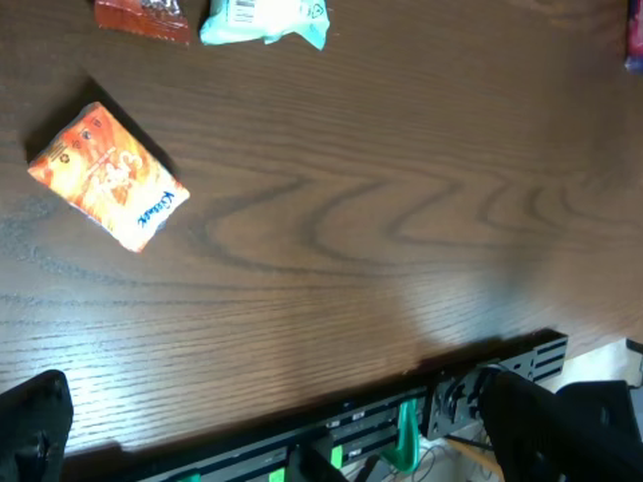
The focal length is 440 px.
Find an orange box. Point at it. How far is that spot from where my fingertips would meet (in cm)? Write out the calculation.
Where the fingertips would meet: at (272, 396), depth ≈ 9.5 cm
Orange box: at (95, 166), depth ≈ 23.3 cm
Ahead = object depth − fingertip depth = 23.3 − 9.5 = 13.8 cm
Right of the fingertips ≈ -9.6 cm
Down from the fingertips ≈ -7.4 cm
Total distance = √(ahead² + right² + down²) = √(13.8² + (-9.6)² + (-7.4)²) = 18.4 cm
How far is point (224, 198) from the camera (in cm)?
31.3
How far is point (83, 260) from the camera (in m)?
0.269
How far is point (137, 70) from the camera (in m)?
0.266
